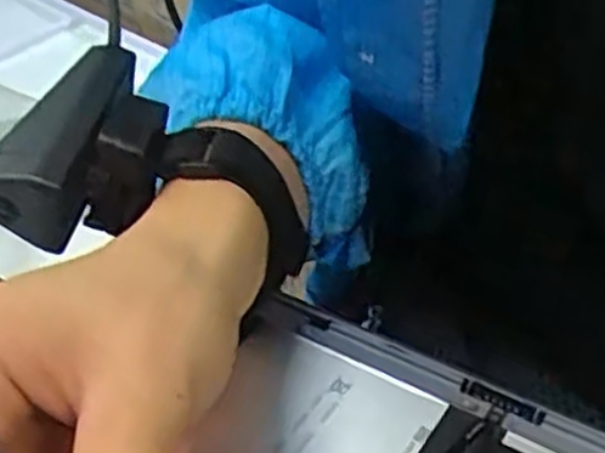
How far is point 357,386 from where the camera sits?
292 mm

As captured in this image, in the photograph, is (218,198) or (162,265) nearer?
(162,265)

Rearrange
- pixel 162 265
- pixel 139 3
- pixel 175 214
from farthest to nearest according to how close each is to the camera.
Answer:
pixel 139 3 > pixel 175 214 > pixel 162 265

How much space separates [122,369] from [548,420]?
0.460ft

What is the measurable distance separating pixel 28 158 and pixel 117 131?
29mm

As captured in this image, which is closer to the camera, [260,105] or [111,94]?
[111,94]

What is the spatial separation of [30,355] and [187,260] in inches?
2.06

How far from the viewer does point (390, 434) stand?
27.8 centimetres

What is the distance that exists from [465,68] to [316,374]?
11.2 cm

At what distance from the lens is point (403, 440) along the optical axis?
275 millimetres

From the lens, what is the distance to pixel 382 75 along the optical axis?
0.305 meters

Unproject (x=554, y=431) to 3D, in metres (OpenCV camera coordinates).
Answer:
(0.078, 0.064, 0.275)

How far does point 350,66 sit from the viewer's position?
30.7 centimetres

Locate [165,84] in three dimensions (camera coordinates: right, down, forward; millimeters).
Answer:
(-52, -54, 338)

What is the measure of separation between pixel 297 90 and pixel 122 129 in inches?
3.01

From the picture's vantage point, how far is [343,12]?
0.934 ft

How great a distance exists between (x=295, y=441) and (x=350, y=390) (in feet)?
0.088

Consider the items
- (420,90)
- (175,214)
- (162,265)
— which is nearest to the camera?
(162,265)

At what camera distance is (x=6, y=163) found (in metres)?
0.277

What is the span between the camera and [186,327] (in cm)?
22.2

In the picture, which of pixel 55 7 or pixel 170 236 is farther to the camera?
pixel 55 7

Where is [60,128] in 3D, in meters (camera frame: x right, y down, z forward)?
(-0.076, -0.031, 0.278)

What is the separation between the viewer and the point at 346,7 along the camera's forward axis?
282 millimetres
